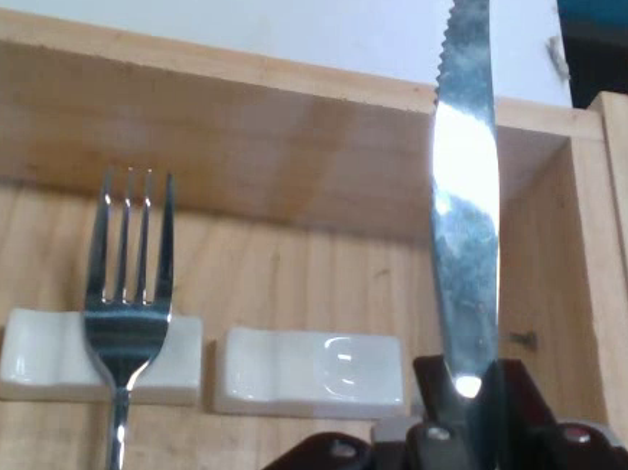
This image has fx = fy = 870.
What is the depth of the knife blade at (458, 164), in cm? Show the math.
Physical size ≈ 1.4 cm
Edge pixels: (430, 164), (497, 164)
Size in the image = 497 - 430 = 67 px
Distance = focal length · physical size / size in the image = 870 · 1.4 / 67 = 18.2 cm
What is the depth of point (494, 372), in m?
0.173
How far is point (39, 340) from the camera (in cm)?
33.1
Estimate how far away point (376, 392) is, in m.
0.351
